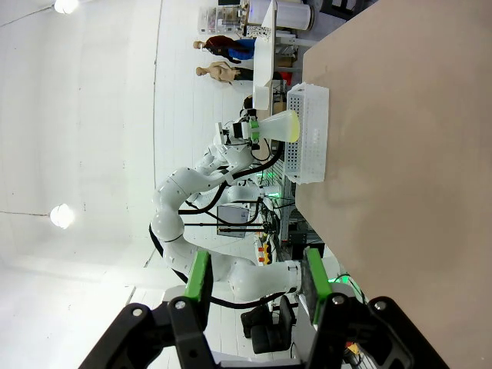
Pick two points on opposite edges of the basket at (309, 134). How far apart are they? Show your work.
Real size: about 28.1 cm
Opposite edges: (304, 183), (308, 83)
Size in pixels = sqrt((308 - 304)^2 + (183 - 83)^2) = 100 px
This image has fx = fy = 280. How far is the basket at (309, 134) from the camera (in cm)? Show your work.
Distance = focal length * real size / size in pixels = 280 * 28.1 / 100 = 78.7 cm
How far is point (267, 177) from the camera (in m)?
2.406
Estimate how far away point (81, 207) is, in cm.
387.0
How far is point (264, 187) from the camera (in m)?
2.411
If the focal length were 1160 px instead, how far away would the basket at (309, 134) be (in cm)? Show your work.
Distance = focal length * real size / size in pixels = 1160 * 28.1 / 100 = 326.0 cm
